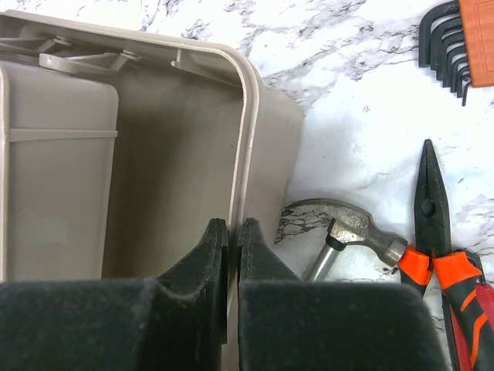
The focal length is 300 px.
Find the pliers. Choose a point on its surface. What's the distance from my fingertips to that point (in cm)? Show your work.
Where the fingertips would meet: at (236, 227), depth ≈ 14.9 cm
Pliers: at (433, 254), depth ≈ 18.0 cm
Forward = object depth - fingertip depth = 18.0 - 14.9 = 3.1 cm
Right of the fingertips ≈ 11.6 cm
Down from the fingertips ≈ 2.1 cm
Total distance = √(forward² + right² + down²) = √(3.1² + 11.6² + 2.1²) = 12.2 cm
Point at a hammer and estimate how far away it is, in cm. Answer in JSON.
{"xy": [352, 227], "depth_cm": 20.1}
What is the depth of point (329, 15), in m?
0.203
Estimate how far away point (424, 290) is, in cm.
18.8
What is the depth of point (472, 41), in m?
0.162
